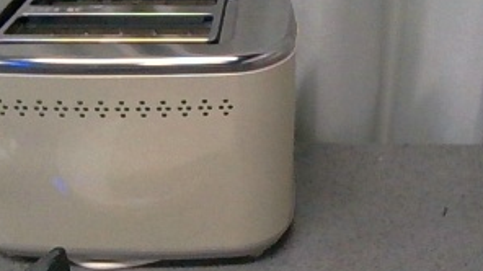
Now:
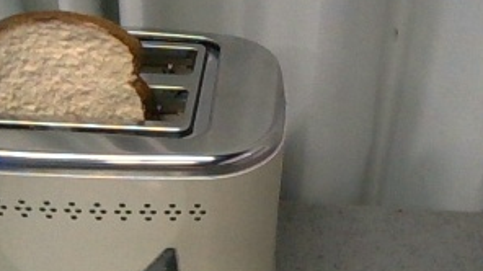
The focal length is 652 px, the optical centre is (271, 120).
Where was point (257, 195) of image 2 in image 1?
[275, 92]
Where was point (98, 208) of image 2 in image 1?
[143, 105]
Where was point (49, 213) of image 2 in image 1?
[103, 112]
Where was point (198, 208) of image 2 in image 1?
[226, 103]
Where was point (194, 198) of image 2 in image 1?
[223, 93]
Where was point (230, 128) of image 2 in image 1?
[250, 38]
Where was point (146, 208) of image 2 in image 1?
[182, 104]
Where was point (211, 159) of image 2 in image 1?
[235, 59]
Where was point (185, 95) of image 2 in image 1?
[210, 19]
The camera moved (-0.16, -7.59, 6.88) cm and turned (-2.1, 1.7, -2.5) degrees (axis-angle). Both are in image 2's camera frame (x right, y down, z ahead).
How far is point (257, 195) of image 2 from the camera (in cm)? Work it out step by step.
Match in image 1: (275, 92)
Lens distortion: small
Corrected for the turn = (275, 92) rotated by (2.1, -1.7, 2.5) degrees = (257, 68)
Disparity in y = 68 − 195 = -127 px
Pixels from centre = 68 − 120 = -52 px
Depth = (focal length × move down − pixels from centre × move ahead) / disparity = (652 × (-7.59) − (-52) × 6.88) / (-127) = (-4948.68 − (-357.76)) / (-127) = -4590.92 / (-127) = 36.1 cm
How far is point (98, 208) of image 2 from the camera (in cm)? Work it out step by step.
Match in image 1: (143, 105)
Lens distortion: small
Corrected for the turn = (143, 105) rotated by (2.1, -1.7, 2.5) degrees = (124, 75)
Disparity in y = 75 − 208 = -133 px
Pixels from centre = 75 − 120 = -45 px
Depth = (focal length × move down − pixels from centre × move ahead) / disparity = (652 × (-7.59) − (-45) × 6.88) / (-133) = (-4948.68 − (-309.6)) / (-133) = -4639.08 / (-133) = 34.9 cm
